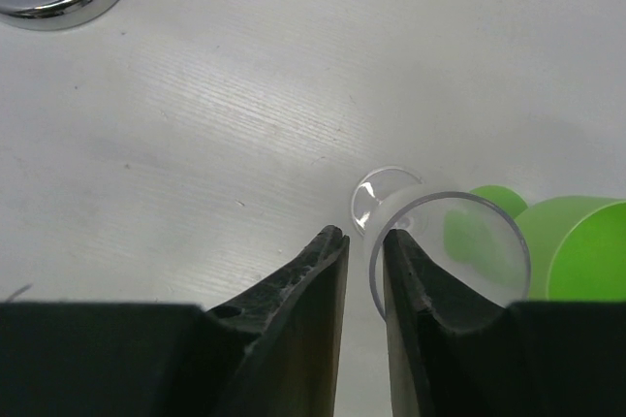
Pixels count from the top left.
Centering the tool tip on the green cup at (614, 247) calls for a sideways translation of 14.5 centimeters right.
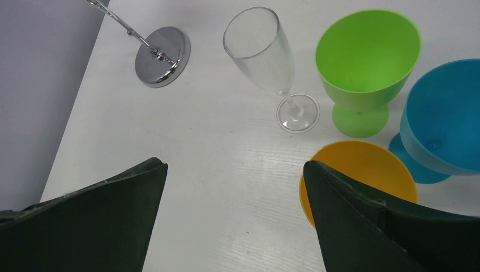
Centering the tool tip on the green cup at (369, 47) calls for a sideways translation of 13.5 centimeters right.
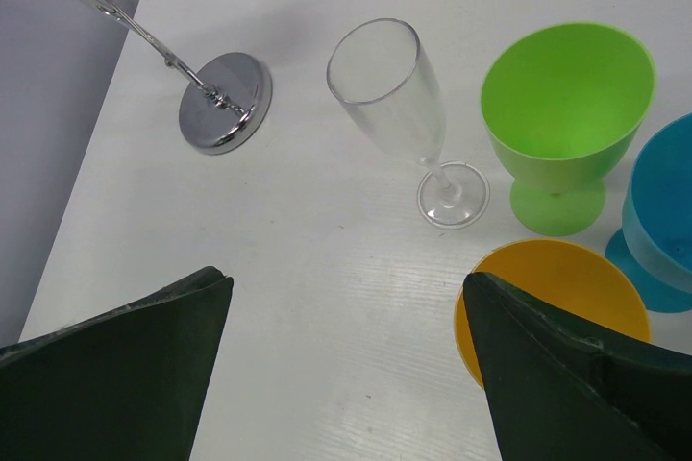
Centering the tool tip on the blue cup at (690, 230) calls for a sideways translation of 21.5 centimeters right.
